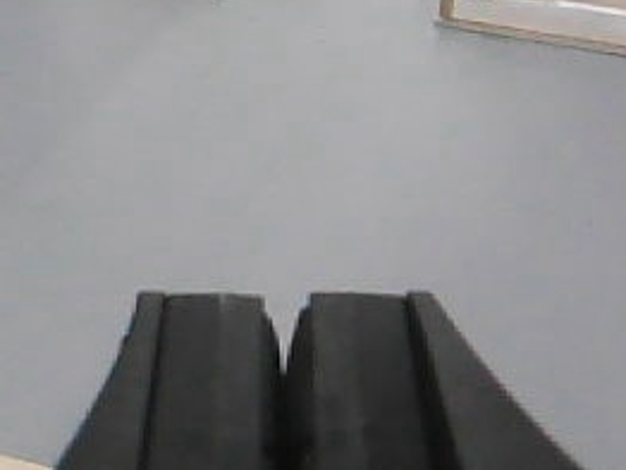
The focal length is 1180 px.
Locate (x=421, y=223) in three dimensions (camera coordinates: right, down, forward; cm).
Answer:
(18.7, -2.1, 208.4)

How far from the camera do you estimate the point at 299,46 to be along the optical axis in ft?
8.694

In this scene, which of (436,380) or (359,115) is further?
(359,115)

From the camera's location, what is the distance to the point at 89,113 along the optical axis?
2322mm

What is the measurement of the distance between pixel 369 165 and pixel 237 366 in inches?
84.50

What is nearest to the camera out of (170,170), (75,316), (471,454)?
(471,454)

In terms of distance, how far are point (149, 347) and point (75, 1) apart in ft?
9.135

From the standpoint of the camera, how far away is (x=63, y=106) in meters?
2.341

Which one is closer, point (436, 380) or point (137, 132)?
point (436, 380)

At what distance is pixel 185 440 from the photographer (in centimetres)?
9.2

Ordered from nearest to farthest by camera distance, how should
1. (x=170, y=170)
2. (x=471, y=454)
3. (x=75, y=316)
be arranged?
(x=471, y=454), (x=75, y=316), (x=170, y=170)

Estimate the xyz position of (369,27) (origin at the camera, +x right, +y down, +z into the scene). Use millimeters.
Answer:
(131, -489, 2760)

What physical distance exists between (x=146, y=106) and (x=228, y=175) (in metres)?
0.307

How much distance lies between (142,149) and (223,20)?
631 millimetres

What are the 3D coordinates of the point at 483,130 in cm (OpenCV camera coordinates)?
(34.2, -21.1, 238.4)

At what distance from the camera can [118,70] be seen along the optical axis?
2484 mm

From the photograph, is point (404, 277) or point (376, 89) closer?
point (404, 277)

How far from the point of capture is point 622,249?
206.8 centimetres

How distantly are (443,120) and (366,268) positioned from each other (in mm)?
559

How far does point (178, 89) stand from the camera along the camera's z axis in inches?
95.82

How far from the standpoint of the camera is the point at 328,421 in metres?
0.096

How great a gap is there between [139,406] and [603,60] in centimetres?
271.9

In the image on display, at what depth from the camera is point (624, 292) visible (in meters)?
1.964
